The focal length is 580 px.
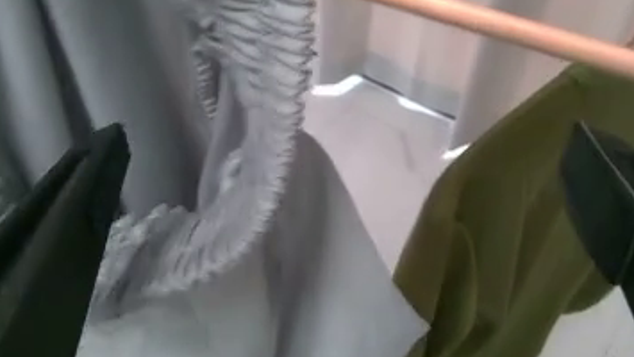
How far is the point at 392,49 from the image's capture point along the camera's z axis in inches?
60.80

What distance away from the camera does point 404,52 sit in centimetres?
152.6

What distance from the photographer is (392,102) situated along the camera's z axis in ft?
5.38

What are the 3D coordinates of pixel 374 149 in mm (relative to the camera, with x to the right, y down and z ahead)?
(147, -79, 1528)

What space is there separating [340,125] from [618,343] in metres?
0.83

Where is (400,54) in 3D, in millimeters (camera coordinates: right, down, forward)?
(221, -333, 1540)

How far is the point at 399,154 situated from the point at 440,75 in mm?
230

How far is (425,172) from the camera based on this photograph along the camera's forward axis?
4.873 ft

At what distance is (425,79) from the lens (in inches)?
60.54

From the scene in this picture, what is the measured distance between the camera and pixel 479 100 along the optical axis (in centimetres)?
141.4

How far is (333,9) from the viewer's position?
1.46m

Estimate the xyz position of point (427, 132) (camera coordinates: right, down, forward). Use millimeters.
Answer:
(297, -125, 1572)

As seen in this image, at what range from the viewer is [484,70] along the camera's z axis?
134.9 centimetres

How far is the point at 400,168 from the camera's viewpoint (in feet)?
4.89
